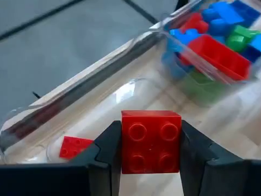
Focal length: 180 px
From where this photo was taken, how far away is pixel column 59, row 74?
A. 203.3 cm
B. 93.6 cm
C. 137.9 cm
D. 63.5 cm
C
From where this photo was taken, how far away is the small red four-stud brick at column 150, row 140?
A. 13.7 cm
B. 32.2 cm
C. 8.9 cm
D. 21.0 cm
C
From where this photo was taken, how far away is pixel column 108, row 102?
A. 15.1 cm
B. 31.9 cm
B
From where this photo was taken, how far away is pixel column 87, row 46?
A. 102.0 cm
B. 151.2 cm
B
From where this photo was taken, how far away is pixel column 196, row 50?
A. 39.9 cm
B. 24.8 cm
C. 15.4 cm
B
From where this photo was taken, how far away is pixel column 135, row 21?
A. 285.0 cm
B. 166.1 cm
B
